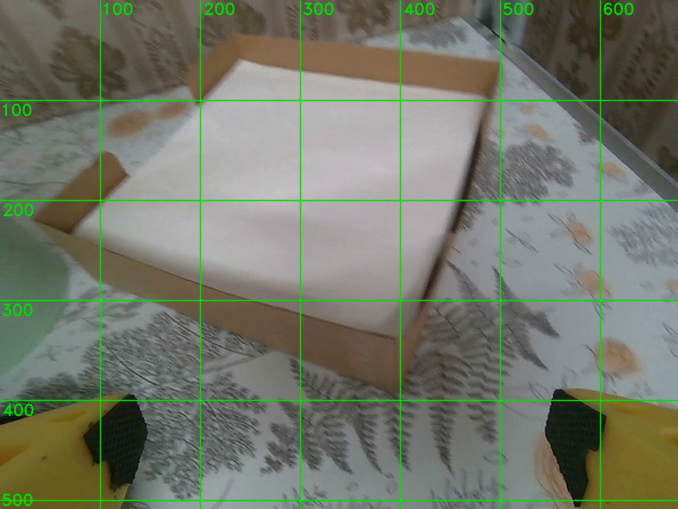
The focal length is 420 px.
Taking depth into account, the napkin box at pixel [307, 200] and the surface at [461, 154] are nine centimetres apart.
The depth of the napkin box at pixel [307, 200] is twenty-three centimetres.
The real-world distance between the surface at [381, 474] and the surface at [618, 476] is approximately twelve centimetres.
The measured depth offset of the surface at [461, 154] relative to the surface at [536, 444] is six centimetres.
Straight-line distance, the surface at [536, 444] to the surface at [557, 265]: ten centimetres.
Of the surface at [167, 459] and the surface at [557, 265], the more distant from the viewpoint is the surface at [557, 265].
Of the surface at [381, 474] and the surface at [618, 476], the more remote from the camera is the surface at [381, 474].
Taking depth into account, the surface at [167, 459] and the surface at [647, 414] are nineteen centimetres apart.
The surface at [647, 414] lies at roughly eight centimetres from the camera.
